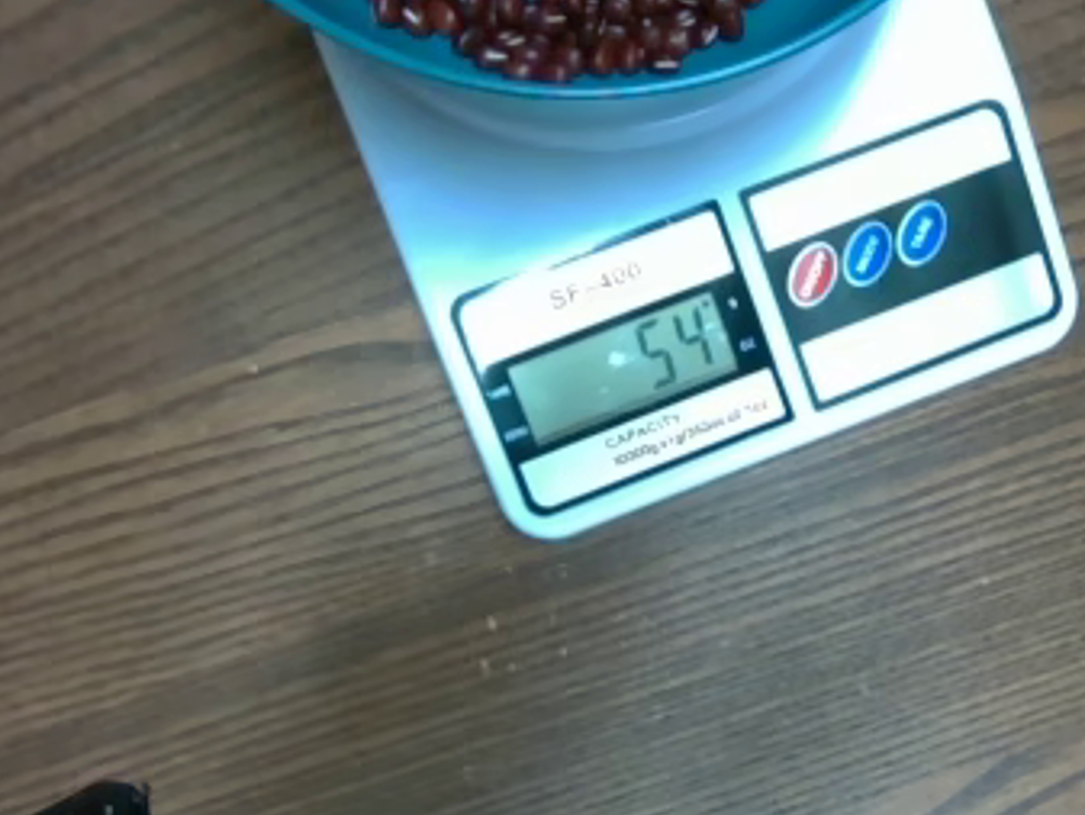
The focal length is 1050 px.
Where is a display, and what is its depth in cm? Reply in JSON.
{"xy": [658, 355], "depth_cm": 25.0}
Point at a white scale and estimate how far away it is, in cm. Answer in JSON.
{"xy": [729, 262], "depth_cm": 24.9}
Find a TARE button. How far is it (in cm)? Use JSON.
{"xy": [922, 230], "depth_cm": 25.3}
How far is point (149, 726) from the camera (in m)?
0.262
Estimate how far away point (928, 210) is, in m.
0.252
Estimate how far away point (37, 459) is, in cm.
25.9
